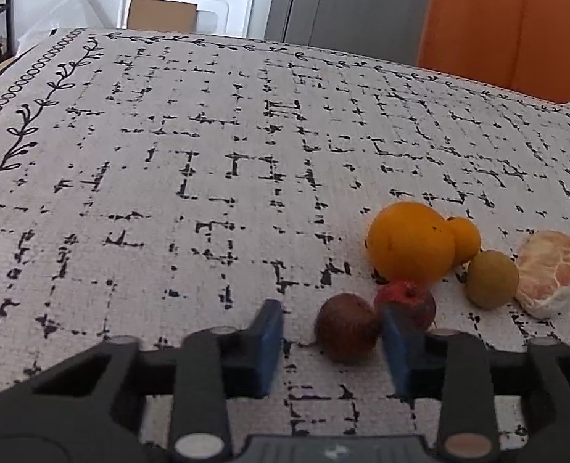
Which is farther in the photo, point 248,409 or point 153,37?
point 153,37

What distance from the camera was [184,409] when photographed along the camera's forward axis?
72 mm

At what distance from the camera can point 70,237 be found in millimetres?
181

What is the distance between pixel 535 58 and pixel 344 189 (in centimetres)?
68.9

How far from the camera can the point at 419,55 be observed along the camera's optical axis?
602 millimetres

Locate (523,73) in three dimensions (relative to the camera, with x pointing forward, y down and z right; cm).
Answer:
(71.5, -28.5, 42.8)

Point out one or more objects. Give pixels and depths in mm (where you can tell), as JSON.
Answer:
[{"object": "patterned tablecloth", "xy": [155, 174], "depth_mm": 226}, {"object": "greenish-brown fruit", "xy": [491, 279], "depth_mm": 189}, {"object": "dark brown fruit", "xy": [347, 327], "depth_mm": 156}, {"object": "peeled citrus", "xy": [549, 273], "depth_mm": 197}, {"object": "red fruit", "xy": [411, 301]}]

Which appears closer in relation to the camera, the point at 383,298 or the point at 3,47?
the point at 383,298

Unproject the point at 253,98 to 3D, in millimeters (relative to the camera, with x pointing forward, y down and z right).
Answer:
(315, -94, -24)

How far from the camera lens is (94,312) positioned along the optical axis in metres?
0.158

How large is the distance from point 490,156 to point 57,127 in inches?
11.74

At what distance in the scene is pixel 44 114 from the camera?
0.256 metres

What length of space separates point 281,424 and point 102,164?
160 mm

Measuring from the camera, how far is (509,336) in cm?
18.5

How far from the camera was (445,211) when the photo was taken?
0.800 feet

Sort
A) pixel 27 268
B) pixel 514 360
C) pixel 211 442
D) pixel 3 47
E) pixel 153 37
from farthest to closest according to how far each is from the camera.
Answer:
pixel 3 47 → pixel 153 37 → pixel 27 268 → pixel 514 360 → pixel 211 442

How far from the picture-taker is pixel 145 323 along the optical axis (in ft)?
0.526

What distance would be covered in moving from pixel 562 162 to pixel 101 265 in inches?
13.94
